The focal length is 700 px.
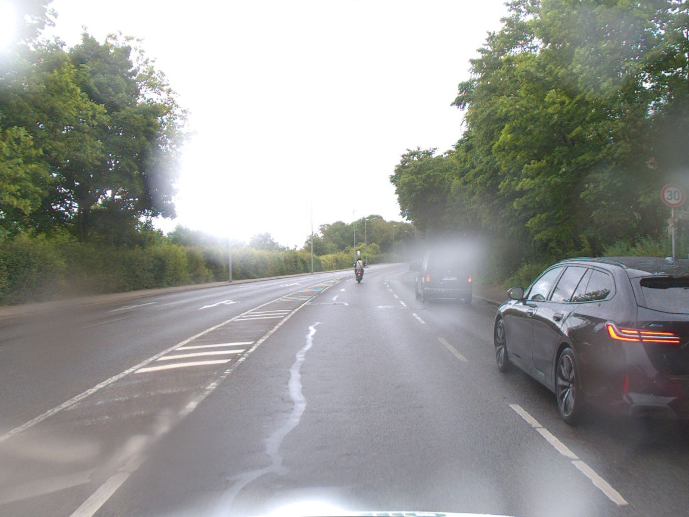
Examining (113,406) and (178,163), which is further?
(178,163)

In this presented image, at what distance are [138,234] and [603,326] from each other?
3879 cm

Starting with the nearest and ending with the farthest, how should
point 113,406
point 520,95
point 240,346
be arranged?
point 113,406 → point 240,346 → point 520,95

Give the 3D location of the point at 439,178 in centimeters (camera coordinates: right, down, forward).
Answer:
(691, -555, 5045)

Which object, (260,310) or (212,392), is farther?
(260,310)

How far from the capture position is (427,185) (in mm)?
51333

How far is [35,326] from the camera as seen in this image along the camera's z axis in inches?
616

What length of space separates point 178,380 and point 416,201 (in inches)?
1796

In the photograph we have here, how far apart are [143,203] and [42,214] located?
4.74 metres

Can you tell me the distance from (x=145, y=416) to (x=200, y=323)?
8455 mm

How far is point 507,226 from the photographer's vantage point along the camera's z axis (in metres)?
33.0

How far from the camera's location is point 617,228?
21.9 meters

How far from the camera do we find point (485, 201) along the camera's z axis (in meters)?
28.3

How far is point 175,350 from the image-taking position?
10.3 meters

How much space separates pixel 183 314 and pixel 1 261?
8.95 metres

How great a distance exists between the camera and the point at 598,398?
5199 millimetres

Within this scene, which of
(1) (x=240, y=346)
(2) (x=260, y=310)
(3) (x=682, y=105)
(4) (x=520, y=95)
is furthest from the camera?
(4) (x=520, y=95)

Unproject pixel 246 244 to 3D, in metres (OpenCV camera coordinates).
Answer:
(-8.82, -1.24, 62.45)

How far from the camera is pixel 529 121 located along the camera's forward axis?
22.0 meters

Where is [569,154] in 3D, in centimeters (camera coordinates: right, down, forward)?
(685, -303, 2103)

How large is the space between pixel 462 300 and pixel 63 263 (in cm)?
1520

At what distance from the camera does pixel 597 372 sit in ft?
19.4

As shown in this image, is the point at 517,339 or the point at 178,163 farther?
the point at 178,163
